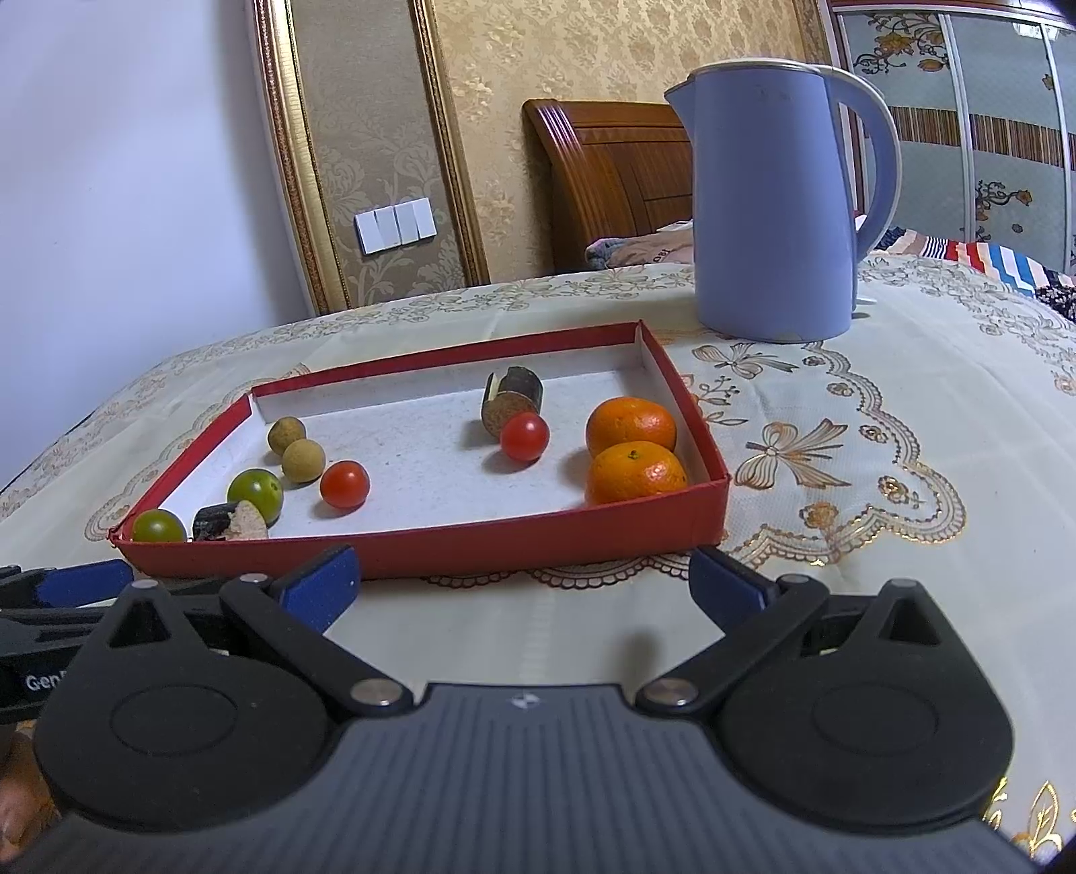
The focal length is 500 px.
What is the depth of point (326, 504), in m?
0.269
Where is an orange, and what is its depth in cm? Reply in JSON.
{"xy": [637, 468], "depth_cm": 19.7}
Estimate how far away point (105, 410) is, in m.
0.584
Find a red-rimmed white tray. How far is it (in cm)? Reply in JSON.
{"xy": [450, 508], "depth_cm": 24.8}
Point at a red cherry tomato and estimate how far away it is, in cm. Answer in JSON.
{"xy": [524, 435], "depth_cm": 26.1}
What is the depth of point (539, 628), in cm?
17.7
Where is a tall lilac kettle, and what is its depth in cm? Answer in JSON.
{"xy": [779, 244], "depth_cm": 33.5}
